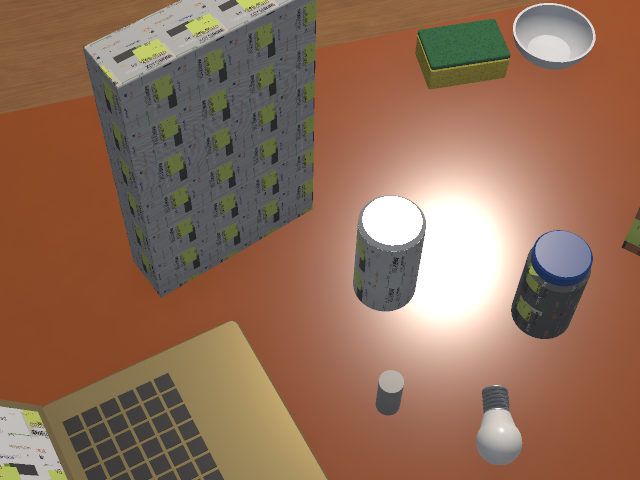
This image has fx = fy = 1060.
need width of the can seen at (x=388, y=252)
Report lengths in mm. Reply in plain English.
Edge to edge, the can seen at (x=388, y=252) spans 62 mm.
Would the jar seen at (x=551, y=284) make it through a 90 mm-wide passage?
yes
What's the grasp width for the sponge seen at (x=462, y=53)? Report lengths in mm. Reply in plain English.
A gripper closing on the sponge seen at (x=462, y=53) needs an opening of about 73 mm.
